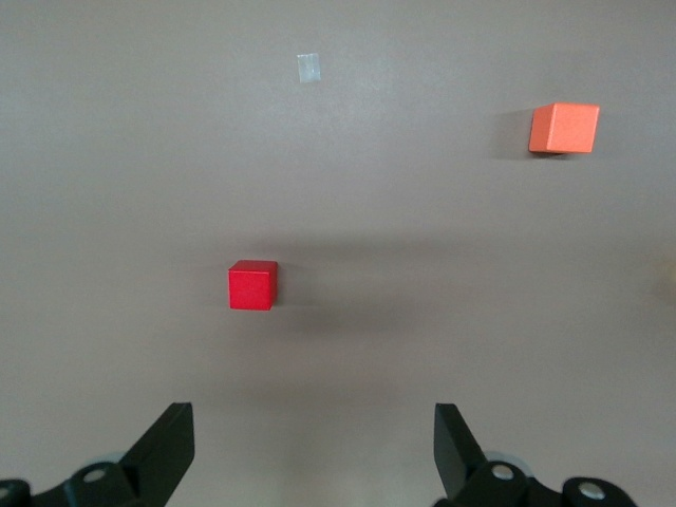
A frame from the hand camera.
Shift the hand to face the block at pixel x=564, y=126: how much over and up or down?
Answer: 24.6 centimeters right, 17.8 centimeters up
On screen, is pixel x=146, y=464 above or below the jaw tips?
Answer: below
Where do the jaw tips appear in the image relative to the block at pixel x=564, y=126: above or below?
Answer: below
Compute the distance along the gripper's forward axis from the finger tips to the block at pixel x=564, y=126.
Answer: around 28.3 centimeters
